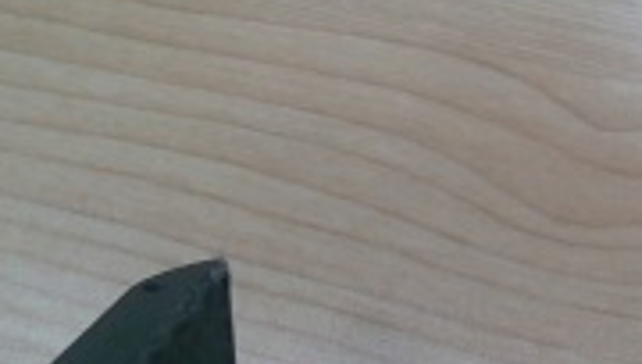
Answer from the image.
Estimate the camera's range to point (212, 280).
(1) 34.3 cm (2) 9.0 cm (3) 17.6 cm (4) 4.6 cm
2
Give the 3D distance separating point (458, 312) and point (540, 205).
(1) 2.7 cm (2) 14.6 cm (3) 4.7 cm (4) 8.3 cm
1
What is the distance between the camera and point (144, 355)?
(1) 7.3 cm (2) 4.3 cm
1
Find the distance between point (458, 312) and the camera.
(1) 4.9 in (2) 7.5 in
1
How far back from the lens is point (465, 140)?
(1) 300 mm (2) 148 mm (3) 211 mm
2
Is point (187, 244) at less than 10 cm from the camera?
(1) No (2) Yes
1
